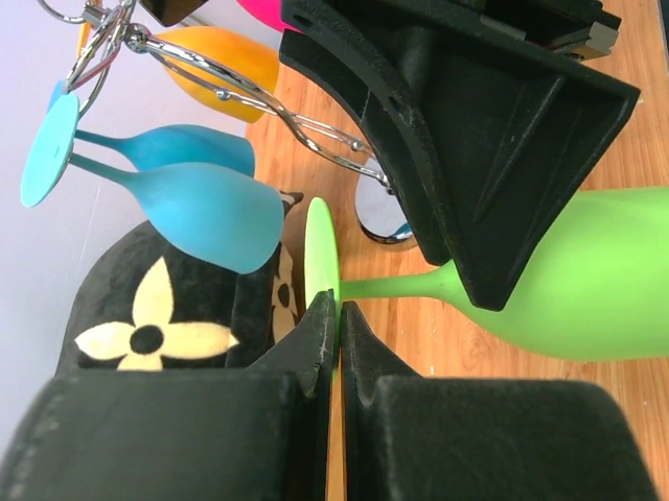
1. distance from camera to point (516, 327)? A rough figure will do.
17 centimetres
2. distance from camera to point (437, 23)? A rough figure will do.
10 centimetres
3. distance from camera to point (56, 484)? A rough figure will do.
3 centimetres
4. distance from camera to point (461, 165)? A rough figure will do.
12 centimetres
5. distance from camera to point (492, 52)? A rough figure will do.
11 centimetres
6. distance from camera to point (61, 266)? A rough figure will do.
63 centimetres
